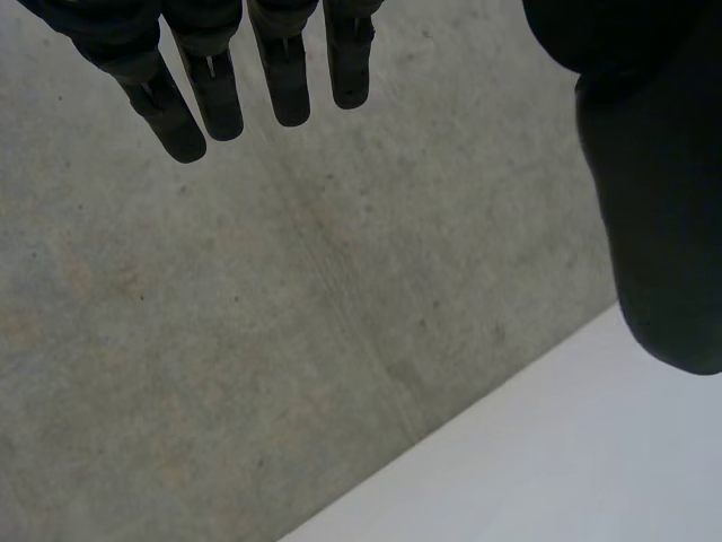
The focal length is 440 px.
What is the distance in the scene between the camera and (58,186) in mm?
591

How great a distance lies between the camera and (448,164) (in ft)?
2.515

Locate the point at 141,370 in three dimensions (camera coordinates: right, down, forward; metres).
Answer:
(-0.292, 0.127, 0.582)

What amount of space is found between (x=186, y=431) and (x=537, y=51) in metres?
0.914

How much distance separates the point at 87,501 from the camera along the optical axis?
543mm

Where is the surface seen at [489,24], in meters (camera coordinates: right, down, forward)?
(0.243, -0.480, 0.843)

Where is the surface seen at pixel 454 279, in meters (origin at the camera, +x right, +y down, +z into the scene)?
(0.152, 0.008, 0.733)

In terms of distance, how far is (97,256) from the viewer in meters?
0.590

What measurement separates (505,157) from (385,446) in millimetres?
541

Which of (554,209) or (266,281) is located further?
(554,209)

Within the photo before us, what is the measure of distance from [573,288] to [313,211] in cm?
48.8

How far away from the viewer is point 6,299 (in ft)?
1.817

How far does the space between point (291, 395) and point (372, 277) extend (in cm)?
21.5

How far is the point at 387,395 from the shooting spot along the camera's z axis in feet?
2.198

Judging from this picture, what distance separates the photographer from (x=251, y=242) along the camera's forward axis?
2.131ft

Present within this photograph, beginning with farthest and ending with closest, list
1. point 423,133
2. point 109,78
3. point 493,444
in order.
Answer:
1. point 423,133
2. point 109,78
3. point 493,444

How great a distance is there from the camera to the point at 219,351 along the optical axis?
24.14 inches

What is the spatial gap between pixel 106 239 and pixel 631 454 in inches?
25.95

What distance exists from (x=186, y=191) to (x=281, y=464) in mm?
409

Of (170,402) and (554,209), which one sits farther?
(554,209)

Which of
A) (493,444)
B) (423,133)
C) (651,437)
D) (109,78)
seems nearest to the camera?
(651,437)

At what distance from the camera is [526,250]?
78.3 cm
